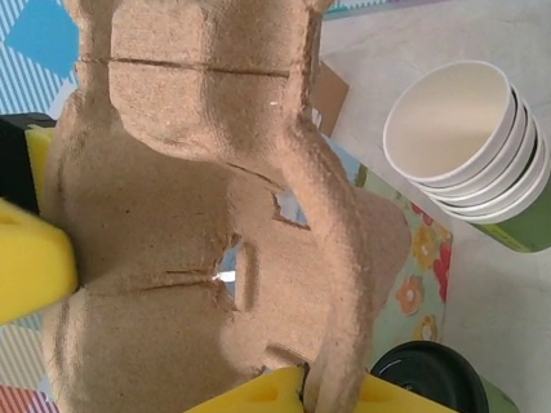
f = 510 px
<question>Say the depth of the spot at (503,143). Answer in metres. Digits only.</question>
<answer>0.294</answer>
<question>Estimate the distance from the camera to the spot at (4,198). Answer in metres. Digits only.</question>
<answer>0.184</answer>
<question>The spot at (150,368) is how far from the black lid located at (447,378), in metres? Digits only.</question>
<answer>0.230</answer>
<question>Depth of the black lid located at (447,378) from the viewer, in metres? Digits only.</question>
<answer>0.297</answer>
